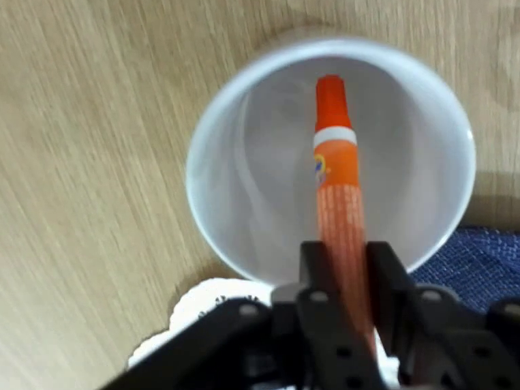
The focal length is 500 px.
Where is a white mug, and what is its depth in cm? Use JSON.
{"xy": [251, 183], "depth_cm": 21.8}
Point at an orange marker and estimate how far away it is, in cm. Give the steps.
Pixel: (339, 206)
Edge pixels: (318, 216), (362, 212)
Size in the image = sqrt((362 - 318)^2 + (216 - 212)^2) = 44 px
Actual size: about 1.5 cm
Distance = focal length * actual size / size in the image = 500 * 1.5 / 44 = 17.0 cm
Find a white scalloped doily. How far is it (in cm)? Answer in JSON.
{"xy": [230, 286], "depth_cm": 28.9}
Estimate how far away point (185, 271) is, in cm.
29.5
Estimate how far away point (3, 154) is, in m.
0.26
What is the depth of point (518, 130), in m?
0.25
